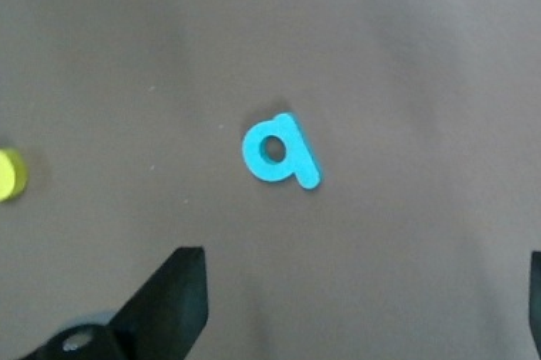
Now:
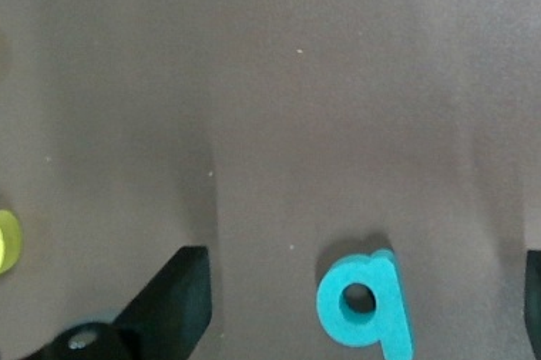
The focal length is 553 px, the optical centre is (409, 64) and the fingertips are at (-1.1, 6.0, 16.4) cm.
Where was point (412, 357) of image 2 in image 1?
[319, 178]
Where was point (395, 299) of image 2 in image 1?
[298, 141]
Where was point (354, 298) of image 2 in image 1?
[273, 150]
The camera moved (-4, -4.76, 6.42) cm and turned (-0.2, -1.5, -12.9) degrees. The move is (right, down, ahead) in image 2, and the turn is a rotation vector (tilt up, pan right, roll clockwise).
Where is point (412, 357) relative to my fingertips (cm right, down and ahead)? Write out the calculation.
In image 1: (319, 178)
Lens distortion: small
Corrected for the turn = (319, 178) rotated by (0.2, 1.5, 12.9) degrees = (311, 154)
Shift in y = 154 - 357 = -203 px
Pixels from centre = 154 - 64 = 90 px
Depth = (focal length * move down - pixels from centre * move ahead) / shift = (553 * (-4.76) - 90 * 6.42) / (-203) = (-2632.28 - 577.8) / (-203) = -3210.08 / (-203) = 15.8 cm
Right of the camera = (x - centre x) * depth / focal length = (412 - 409) * 15.8 / 553 = 0.1 cm
Down from the camera = (y - centre y) * depth / focal length = (357 - 64) * 15.8 / 553 = 8.4 cm
From the fingertips = (right, down, depth) - fingertips = (0.1, 8.4, 15.8) - (-1.1, 6.0, 16.4) = (1.2, 2.4, -0.6) cm
Between the fingers? no
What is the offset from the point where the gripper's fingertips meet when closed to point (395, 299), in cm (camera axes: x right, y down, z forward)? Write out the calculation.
In image 1: (298, 141)
Lens distortion: small
Corrected for the turn = (298, 141) rotated by (0.2, 1.5, 12.9) degrees = (299, 114)
Shift in y = 114 - 299 = -185 px
Pixels from centre = 114 - 64 = 50 px
Depth = (focal length * move down - pixels from centre * move ahead) / shift = (553 * (-4.76) - 50 * 6.42) / (-185) = (-2632.28 - 321) / (-185) = -2953.28 / (-185) = 16.0 cm
Right of the camera = (x - centre x) * depth / focal length = (395 - 409) * 16.0 / 553 = -0.4 cm
Down from the camera = (y - centre y) * depth / focal length = (299 - 64) * 16.0 / 553 = 6.8 cm
From the fingertips = (right, down, depth) - fingertips = (-0.4, 6.8, 16.0) - (-1.1, 6.0, 16.4) = (0.7, 0.8, -0.4) cm
Between the fingers? yes
